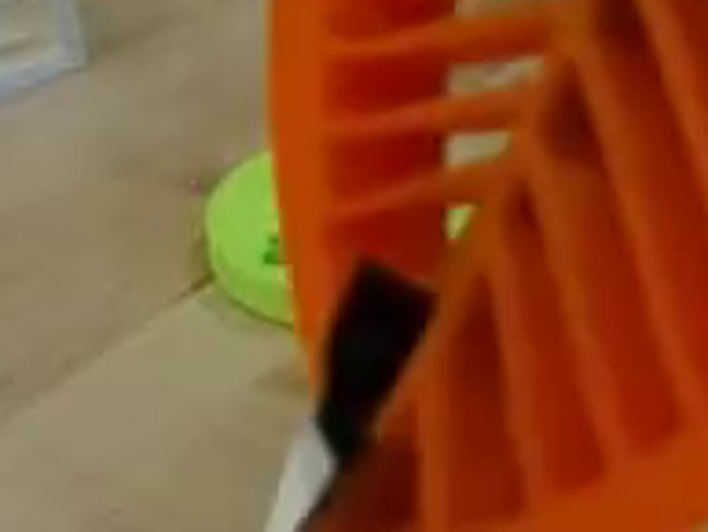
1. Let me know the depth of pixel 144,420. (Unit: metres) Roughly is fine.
0.40 m
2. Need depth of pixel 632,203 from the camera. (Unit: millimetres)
113 mm
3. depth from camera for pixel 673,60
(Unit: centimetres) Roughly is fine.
11 cm
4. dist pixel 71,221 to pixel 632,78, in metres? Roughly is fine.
0.38 m
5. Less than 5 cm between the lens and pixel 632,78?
no
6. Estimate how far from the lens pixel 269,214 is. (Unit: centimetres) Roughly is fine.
45 cm
